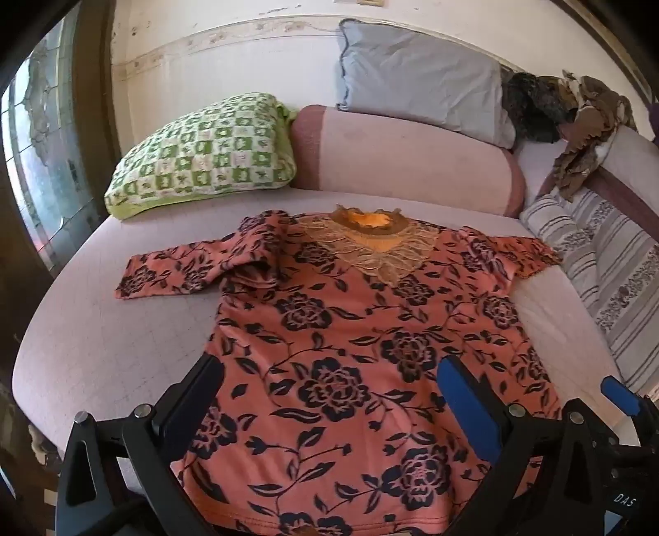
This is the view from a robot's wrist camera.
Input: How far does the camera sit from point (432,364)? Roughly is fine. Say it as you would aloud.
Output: eleven inches
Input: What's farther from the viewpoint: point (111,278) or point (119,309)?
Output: point (111,278)
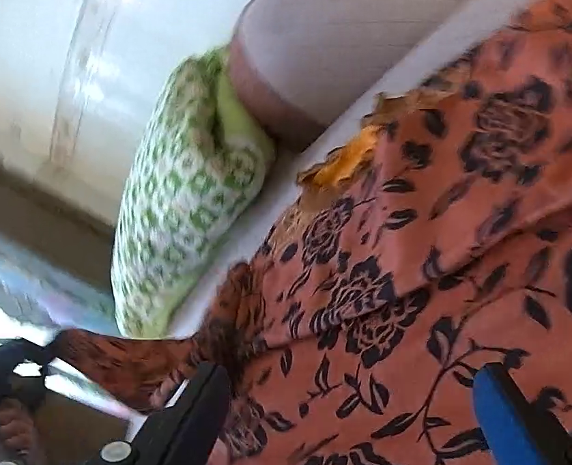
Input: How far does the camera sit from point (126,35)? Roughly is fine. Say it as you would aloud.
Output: thirty-seven inches
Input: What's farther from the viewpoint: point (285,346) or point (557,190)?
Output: point (285,346)
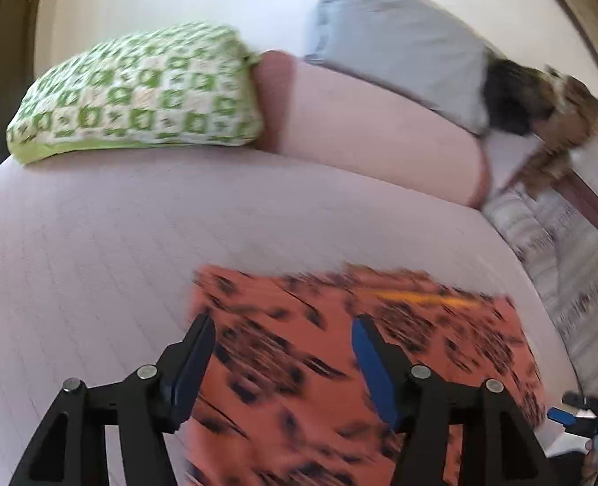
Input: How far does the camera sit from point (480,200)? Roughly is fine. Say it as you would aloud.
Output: thirty-one inches
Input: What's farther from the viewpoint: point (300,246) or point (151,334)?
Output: point (300,246)
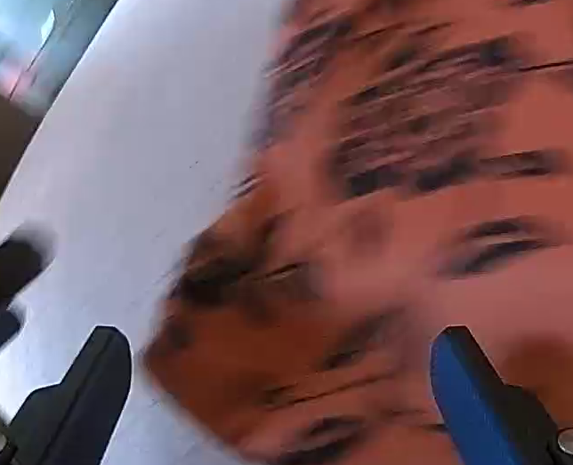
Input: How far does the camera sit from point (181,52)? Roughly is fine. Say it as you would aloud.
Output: nineteen inches
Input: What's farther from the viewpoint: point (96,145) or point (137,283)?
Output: point (96,145)
